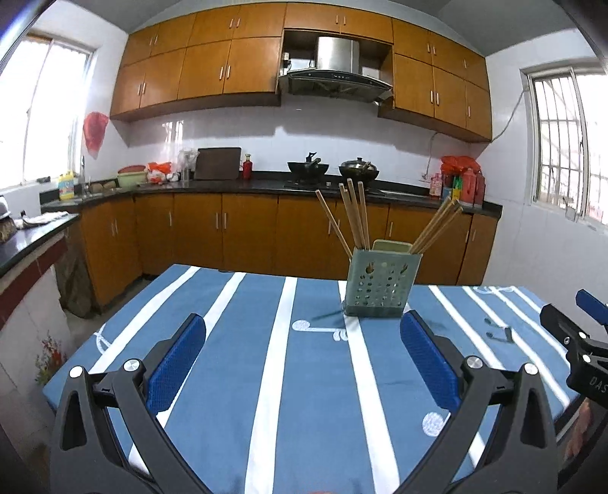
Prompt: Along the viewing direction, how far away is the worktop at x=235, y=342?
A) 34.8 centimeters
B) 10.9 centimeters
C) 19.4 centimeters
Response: A)

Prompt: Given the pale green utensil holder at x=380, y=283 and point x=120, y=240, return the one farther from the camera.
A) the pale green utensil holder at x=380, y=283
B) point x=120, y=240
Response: B)

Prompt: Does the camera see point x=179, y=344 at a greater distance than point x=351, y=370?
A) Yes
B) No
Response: B)

